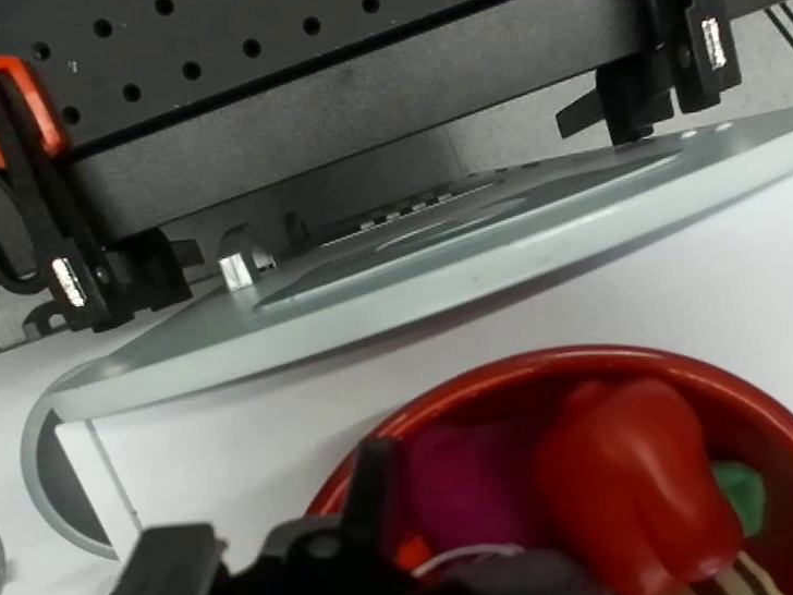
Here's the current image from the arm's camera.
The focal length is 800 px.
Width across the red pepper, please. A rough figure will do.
4 cm
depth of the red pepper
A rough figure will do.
18 cm
